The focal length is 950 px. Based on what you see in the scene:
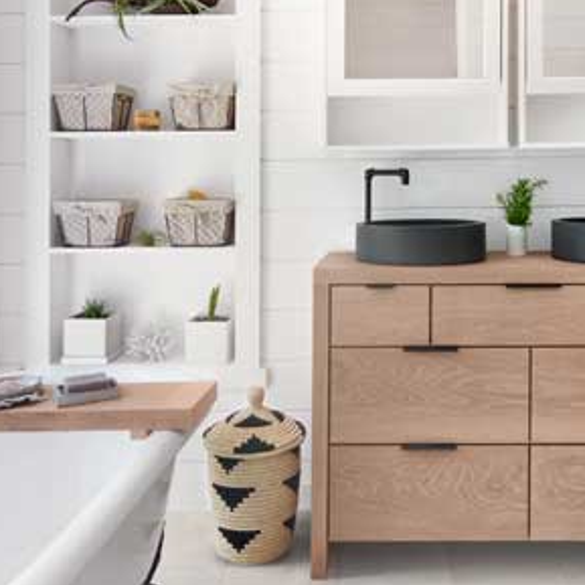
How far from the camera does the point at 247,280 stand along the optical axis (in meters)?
3.20

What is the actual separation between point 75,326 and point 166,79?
35.6 inches

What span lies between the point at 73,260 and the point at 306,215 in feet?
2.73

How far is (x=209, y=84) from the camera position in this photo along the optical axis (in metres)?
3.19

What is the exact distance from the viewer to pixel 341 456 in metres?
2.73

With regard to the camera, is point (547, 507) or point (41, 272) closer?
point (547, 507)

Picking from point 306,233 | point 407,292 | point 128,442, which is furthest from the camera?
point 306,233

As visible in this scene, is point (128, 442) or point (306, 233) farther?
point (306, 233)

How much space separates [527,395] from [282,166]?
111cm

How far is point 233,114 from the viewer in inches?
125

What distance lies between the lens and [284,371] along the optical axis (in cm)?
326

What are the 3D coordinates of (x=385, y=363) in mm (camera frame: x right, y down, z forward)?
(264, 199, 2715)

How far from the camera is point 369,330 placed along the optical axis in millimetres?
2712

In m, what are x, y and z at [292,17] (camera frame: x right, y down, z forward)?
(0.00, -0.92, 3.13)

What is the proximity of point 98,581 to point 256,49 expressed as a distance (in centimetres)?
190

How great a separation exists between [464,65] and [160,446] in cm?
156

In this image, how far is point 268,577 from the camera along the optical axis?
2783mm

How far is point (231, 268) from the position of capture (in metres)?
3.31

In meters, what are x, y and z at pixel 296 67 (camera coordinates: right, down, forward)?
(0.01, -0.75, 3.14)

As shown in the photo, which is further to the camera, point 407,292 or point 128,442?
point 407,292

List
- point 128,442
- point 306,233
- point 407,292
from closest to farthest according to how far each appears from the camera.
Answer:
1. point 128,442
2. point 407,292
3. point 306,233

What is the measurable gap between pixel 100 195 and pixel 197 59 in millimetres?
584

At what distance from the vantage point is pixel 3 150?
3.19 m
